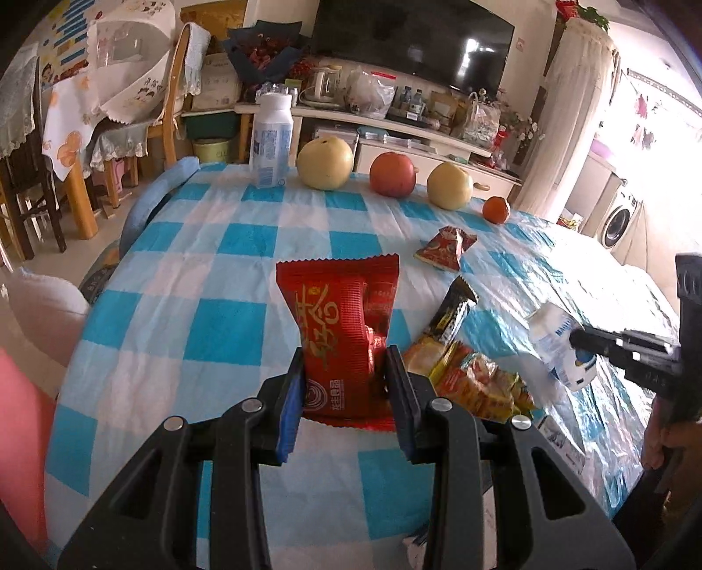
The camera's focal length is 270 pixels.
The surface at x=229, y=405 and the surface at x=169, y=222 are 23.0 centimeters apart.
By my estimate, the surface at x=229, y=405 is 13.7 centimeters from the camera.
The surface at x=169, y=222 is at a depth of 25.5 centimeters.
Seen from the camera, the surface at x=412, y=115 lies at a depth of 123.6 centimeters.
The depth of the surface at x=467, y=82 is 120.5 centimeters.
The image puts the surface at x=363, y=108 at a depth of 111.7 centimeters.
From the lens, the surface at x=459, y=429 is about 6.4 centimeters away.
